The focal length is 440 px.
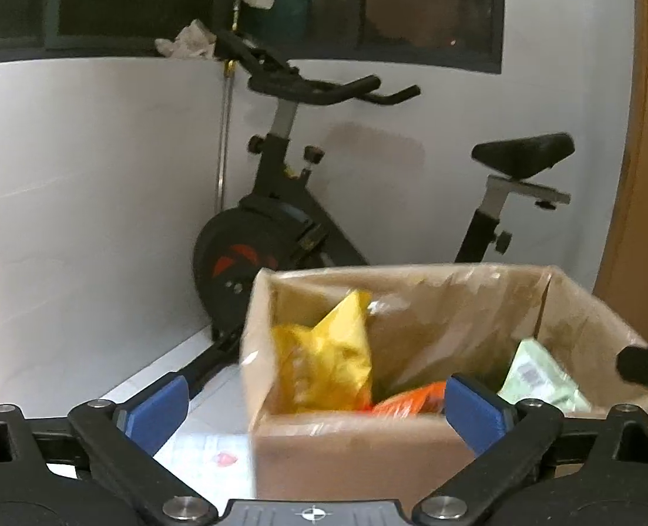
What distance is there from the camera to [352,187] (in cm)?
139.2

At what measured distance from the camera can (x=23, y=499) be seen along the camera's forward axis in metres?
0.05

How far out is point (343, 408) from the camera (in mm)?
302

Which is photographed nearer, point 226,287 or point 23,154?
point 23,154

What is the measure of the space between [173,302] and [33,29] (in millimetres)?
991

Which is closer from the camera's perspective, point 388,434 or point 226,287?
point 388,434

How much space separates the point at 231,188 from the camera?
1.55 m

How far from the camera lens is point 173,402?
116 mm

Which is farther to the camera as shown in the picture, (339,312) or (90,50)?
(90,50)

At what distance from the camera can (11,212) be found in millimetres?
838

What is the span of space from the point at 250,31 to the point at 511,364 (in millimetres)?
1501

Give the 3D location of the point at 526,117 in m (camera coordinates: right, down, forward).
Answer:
(0.561, -0.406, 1.083)

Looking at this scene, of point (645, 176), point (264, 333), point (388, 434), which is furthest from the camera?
point (645, 176)

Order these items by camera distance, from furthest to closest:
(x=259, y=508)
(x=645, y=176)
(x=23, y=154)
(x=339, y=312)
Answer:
(x=23, y=154)
(x=645, y=176)
(x=339, y=312)
(x=259, y=508)

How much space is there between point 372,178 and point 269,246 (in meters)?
0.39

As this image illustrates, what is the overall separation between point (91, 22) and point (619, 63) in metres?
1.49

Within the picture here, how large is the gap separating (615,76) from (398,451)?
119.8 cm

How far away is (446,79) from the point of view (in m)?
1.16

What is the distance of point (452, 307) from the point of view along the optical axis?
0.39 m

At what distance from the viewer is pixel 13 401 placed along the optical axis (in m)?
0.90

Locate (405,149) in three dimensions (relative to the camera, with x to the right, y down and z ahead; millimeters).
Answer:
(243, -340, 1275)

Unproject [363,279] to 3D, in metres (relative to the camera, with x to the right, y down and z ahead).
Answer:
(0.034, 0.014, 0.381)

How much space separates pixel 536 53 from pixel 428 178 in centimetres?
49.9
